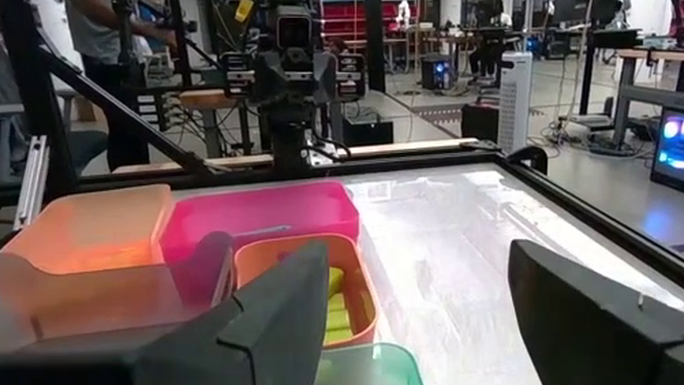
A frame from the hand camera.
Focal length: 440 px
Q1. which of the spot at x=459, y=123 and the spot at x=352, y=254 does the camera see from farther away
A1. the spot at x=459, y=123

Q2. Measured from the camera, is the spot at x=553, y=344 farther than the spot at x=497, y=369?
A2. no

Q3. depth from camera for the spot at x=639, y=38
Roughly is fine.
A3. 2.74 m

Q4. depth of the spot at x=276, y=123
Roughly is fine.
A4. 0.72 m

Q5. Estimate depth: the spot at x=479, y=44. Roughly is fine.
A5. 4.07 m

